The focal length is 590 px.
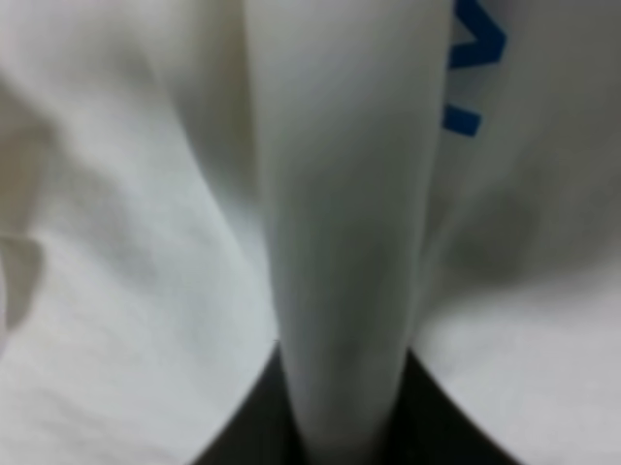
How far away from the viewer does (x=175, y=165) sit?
142mm

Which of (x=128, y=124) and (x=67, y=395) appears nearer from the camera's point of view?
(x=128, y=124)

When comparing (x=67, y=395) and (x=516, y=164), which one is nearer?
(x=516, y=164)

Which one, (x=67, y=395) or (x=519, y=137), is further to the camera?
(x=67, y=395)

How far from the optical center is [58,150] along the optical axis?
14.4 cm

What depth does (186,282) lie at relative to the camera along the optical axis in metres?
0.158

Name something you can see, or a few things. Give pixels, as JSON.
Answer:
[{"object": "white short sleeve", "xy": [339, 241]}]

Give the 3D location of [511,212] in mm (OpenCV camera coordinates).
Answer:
(44, -4, 130)

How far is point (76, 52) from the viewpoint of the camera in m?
0.128

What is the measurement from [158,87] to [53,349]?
0.099 meters

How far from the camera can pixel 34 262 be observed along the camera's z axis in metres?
0.166

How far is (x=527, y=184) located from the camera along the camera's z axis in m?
0.127

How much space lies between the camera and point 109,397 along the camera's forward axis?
18.9 centimetres

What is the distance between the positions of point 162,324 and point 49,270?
3.5 cm

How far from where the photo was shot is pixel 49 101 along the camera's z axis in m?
0.135

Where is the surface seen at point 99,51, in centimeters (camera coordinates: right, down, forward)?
(-4.5, -3.8, 12.8)

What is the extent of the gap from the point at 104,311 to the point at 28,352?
0.035 meters

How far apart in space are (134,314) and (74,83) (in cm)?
6.8
